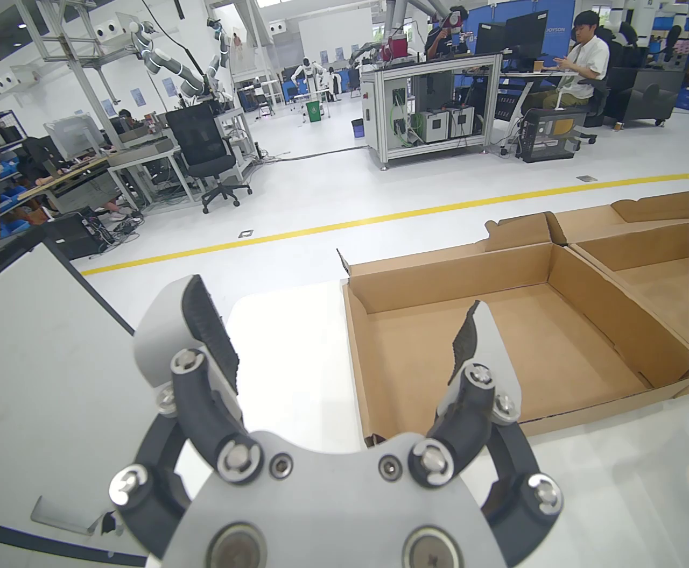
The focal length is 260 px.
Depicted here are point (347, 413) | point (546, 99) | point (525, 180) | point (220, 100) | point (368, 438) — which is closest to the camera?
point (368, 438)

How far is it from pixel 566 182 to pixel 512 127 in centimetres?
99.2

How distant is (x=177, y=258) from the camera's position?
7.097 ft

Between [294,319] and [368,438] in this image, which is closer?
[368,438]

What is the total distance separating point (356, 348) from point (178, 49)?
4.70 meters

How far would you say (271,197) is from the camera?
279.5 centimetres

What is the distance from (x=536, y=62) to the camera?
210.4 centimetres

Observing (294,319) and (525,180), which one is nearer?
(294,319)

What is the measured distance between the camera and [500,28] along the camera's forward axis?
2265 mm

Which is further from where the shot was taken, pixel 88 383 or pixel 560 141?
pixel 560 141

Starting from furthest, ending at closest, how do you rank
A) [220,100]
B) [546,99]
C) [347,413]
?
[220,100], [546,99], [347,413]

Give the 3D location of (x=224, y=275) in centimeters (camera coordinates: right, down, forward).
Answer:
(-79.5, -8.5, 183.7)

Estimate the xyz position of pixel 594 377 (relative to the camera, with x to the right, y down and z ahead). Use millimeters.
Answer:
(290, 101, 267)

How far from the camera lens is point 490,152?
107.31 inches

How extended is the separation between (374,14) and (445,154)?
3.83 m

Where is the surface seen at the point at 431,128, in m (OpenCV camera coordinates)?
(1.013, -1.676, 2.652)

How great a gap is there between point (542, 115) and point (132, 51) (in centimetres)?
453.9

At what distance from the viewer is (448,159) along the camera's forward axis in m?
2.75

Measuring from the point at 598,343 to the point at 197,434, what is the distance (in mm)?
428

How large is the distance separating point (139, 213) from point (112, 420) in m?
3.62

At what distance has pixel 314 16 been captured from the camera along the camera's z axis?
4.66 metres

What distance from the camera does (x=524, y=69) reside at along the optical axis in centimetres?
228.2

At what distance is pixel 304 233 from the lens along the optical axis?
82.14 inches
